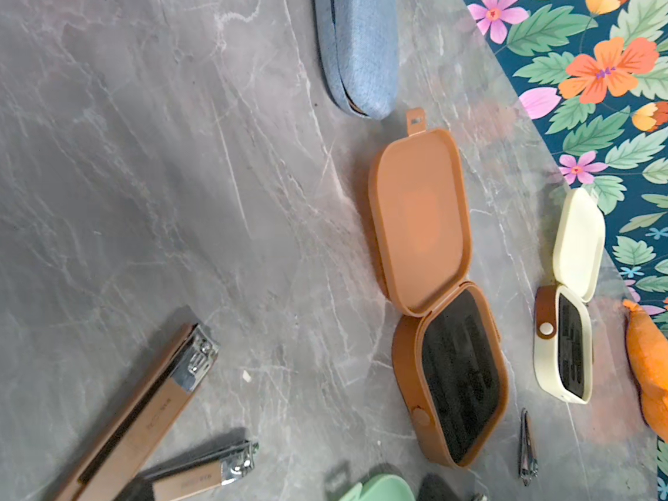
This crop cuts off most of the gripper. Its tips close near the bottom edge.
Prompt: The gripper needs to line up with the large brown clipper near [130, 430]; what side-to-side move does that take (mm)? A rough figure will do.
Response: Left 63 millimetres

Prompt: How far to go forward till I'm level with the large brown clipper near [130, 430] (mm)? A rough figure will do.
Response: 46 millimetres

